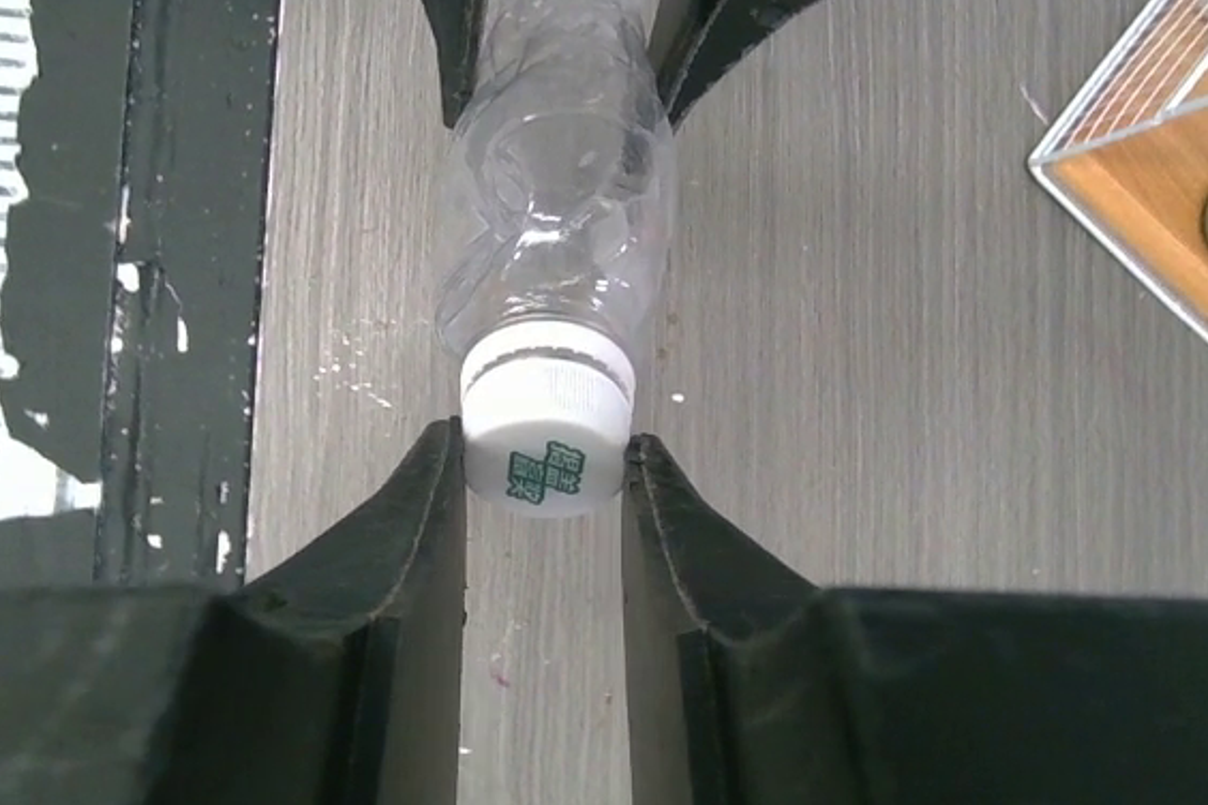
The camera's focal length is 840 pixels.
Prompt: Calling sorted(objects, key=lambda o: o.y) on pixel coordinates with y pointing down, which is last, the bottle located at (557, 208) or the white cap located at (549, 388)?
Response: the white cap

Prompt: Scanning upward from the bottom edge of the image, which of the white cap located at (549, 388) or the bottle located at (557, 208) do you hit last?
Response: the bottle

